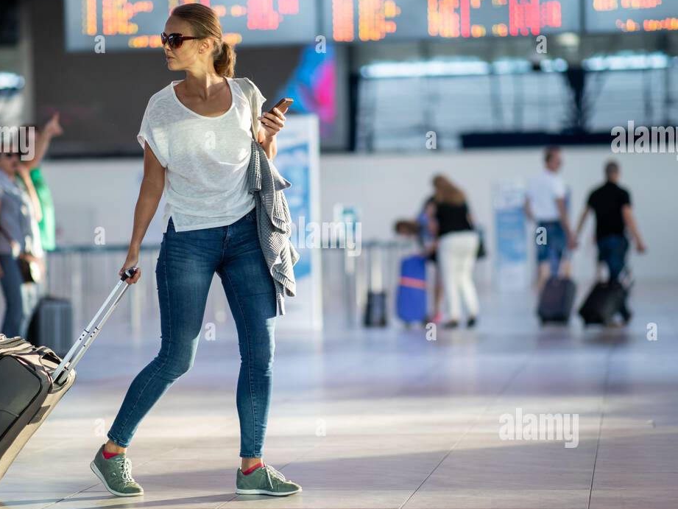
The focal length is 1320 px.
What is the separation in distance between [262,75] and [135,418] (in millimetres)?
17392

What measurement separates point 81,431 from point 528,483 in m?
2.12

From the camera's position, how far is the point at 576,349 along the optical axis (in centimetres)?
882

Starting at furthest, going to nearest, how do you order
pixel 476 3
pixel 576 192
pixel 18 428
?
pixel 576 192 > pixel 476 3 > pixel 18 428

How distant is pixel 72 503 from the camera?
3.85m

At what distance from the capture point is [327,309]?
14.1 metres

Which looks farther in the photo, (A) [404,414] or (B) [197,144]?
(A) [404,414]

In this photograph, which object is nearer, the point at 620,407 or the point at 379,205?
the point at 620,407

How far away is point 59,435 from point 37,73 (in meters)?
16.8

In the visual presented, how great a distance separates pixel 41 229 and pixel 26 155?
50cm

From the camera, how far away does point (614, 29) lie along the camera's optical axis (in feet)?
31.5

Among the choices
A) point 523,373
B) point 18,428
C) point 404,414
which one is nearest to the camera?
point 18,428

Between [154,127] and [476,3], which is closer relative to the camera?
[154,127]

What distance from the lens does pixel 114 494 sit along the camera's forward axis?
394 cm

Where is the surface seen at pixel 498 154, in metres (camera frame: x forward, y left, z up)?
(21.23, -2.54, 1.60)

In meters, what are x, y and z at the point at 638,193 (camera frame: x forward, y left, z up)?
(21.17, -4.77, 0.97)

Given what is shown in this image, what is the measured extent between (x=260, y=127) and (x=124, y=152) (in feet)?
59.5

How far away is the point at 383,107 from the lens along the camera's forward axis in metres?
21.7

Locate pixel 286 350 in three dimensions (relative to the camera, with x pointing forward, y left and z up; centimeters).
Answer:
(910, 36, -66)

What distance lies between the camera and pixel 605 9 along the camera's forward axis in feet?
31.6

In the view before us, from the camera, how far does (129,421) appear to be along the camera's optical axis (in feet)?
12.9

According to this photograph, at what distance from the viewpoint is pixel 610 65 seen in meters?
21.6

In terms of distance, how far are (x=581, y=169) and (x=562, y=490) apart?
17.5 metres
